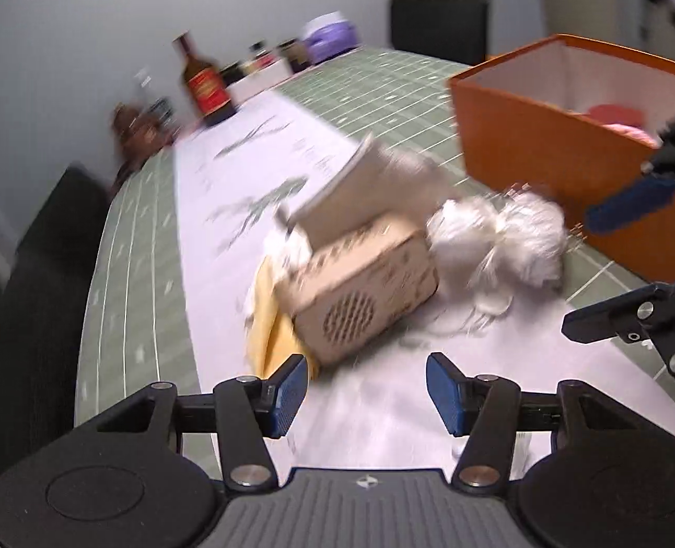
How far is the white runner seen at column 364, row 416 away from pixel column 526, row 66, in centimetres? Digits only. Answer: 39.5
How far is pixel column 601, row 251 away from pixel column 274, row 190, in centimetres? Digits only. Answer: 41.1
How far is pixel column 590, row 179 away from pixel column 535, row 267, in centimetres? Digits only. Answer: 8.6
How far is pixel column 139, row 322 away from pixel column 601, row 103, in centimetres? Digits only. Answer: 63.3
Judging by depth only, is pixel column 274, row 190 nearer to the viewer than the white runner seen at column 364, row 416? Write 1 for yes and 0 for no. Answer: 0
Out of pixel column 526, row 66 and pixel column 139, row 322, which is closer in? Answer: pixel column 526, row 66
